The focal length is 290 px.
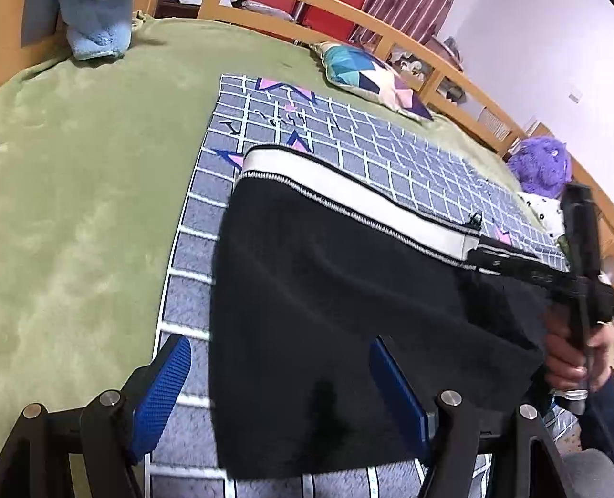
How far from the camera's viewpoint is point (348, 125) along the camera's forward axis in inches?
20.01

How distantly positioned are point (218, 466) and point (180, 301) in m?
0.10

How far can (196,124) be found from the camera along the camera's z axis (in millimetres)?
308

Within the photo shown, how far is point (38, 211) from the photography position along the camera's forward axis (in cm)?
14.9

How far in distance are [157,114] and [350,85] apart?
556mm

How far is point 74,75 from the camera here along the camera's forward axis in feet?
0.95

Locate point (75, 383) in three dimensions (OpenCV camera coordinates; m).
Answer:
(-0.115, 0.067, 0.102)

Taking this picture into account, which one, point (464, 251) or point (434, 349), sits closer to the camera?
point (434, 349)

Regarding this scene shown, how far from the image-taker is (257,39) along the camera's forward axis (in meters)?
0.75

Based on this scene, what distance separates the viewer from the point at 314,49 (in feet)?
2.74

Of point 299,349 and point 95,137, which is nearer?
point 299,349

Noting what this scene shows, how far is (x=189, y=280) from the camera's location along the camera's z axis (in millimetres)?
174

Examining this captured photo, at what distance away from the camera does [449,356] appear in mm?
195

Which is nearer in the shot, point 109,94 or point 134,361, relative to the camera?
point 134,361

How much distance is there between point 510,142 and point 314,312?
1.74 metres

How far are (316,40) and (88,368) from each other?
113.1 centimetres

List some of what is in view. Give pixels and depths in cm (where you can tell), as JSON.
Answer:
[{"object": "green bedspread", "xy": [46, 198], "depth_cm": 15.9}, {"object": "purple plush", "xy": [543, 165]}, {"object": "patterned pillow", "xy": [371, 79], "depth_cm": 70.8}, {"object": "grey checked blanket", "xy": [347, 132], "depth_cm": 44.1}, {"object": "wooden rail", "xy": [380, 32], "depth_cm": 85.5}]

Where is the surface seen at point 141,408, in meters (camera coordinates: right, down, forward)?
(-0.044, 0.043, 0.062)
